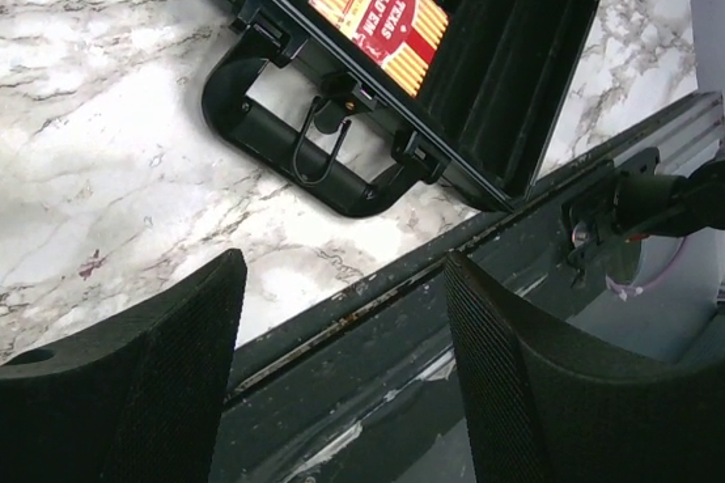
fingertips to the handle at (241, 121), forward component along the approach axis only in centimeters? A rough figure will do.
12 cm.

how far is the handle at (241, 121) off the gripper centerline, left or right in centimeters? A rough figure will do.
6 cm to the left.

